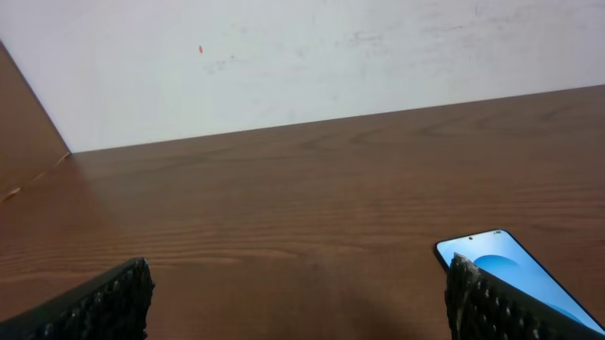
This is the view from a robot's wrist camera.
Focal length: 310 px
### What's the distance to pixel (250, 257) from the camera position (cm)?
About 32.7 cm from the camera.

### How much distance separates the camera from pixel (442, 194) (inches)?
I'd say 14.5 in.

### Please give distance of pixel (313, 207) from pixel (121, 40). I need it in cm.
It's about 46.6 cm.

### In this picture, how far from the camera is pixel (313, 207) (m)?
Maybe 0.384 m.

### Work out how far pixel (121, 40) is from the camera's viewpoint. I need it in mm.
Roughly 543 mm.

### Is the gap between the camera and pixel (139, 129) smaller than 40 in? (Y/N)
Y

